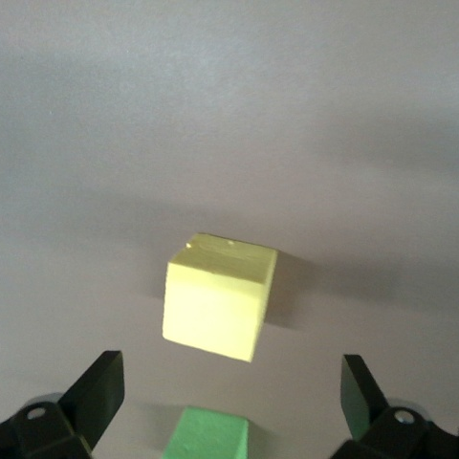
[request] Which horizontal and vertical shift centers the end effector on the green cube located at x=207, y=435? A rough figure will do.
[reply] 3cm left / 13cm down
[request] If the gripper were to line up with the yellow block located at x=220, y=297, would it shift left or right?
[reply] Left
[request] What's the depth to the yellow block located at x=220, y=297? A rough figure will do.
[reply] 24cm
[request] how far in front of the tool tip is the green cube located at x=207, y=435, along the approach
A rough figure will do.
[reply] 15cm
